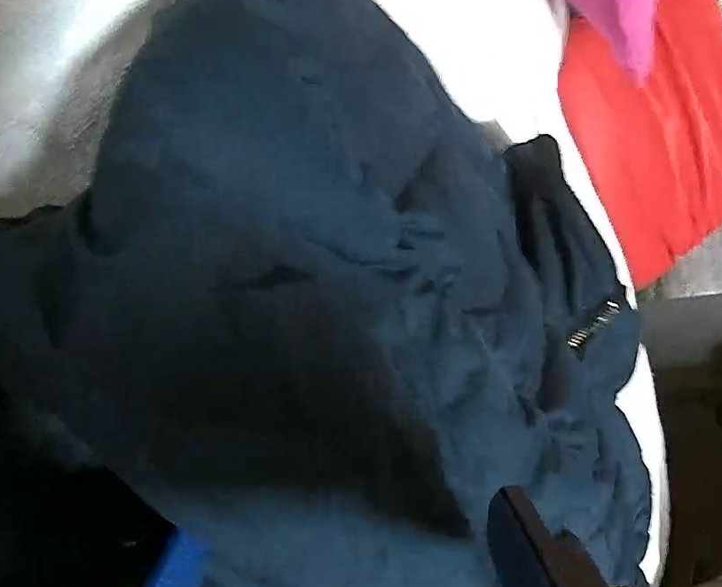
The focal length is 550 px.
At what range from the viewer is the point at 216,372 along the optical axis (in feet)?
0.329

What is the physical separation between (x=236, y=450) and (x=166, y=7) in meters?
0.139

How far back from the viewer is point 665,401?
1.074 metres

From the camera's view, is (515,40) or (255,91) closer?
(255,91)

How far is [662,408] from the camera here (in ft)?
3.517

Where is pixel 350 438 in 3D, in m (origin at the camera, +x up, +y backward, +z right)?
(-0.031, -0.114, -0.002)

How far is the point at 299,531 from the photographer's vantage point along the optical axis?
10.5cm

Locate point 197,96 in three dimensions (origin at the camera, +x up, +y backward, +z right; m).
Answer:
(0.043, -0.107, -0.034)

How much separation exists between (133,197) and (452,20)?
0.268 metres

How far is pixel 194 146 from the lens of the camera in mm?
105

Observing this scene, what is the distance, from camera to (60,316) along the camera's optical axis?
8.5cm

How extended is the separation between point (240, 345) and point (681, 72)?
0.728 meters

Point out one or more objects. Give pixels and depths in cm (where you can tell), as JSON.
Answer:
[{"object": "red cushion", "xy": [665, 121], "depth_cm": 60.3}, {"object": "dark blue puffer jacket", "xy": [310, 245]}]

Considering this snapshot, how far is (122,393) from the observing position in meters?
0.090

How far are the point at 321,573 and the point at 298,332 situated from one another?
2.12 inches

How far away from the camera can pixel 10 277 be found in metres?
0.082

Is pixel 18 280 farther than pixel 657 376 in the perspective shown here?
No

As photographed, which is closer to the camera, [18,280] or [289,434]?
[18,280]
